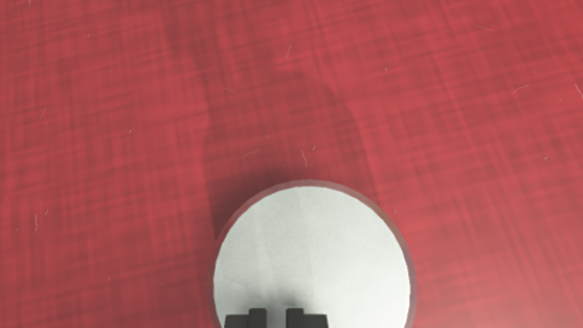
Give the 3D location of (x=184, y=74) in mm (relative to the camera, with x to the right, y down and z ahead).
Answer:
(-64, -53, 206)

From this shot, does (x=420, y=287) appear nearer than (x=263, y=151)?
Yes

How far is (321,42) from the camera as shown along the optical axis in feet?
0.68

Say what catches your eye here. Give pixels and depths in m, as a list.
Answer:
- can [316,268]: 0.138 m

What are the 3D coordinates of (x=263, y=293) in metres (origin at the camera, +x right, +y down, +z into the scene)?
(-0.011, 0.051, 0.136)

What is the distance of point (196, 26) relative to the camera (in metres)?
0.21

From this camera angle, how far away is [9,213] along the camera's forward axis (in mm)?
186

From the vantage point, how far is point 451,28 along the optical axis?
206 millimetres

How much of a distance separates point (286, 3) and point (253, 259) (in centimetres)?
15.8

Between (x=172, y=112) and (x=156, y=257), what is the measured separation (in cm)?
8.1

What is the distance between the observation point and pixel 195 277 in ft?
0.57

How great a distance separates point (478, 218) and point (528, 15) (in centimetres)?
12.4

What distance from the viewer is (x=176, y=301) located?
0.17m

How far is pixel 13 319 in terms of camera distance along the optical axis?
170mm

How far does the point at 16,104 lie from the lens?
205mm

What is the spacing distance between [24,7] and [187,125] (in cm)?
14.5
